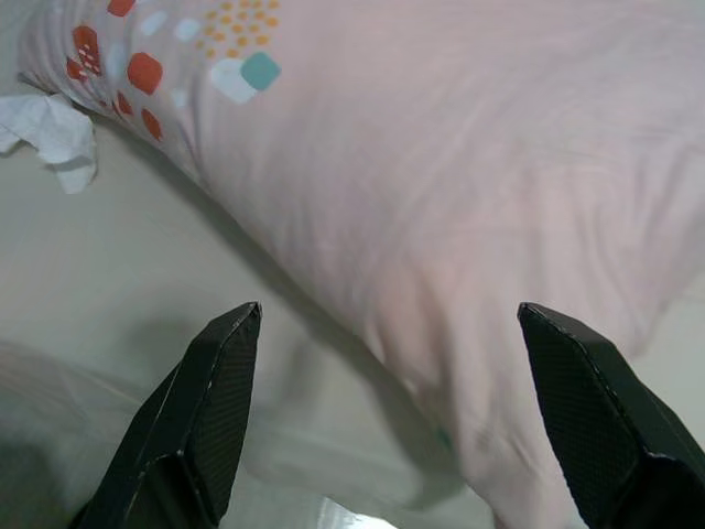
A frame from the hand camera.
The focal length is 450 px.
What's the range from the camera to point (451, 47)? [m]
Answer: 0.260 m
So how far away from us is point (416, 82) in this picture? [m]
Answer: 0.247 m
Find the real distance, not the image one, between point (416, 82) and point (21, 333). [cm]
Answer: 34.9 cm
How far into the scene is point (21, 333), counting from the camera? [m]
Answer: 0.350 m
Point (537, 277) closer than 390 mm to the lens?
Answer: yes
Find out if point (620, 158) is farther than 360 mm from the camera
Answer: no
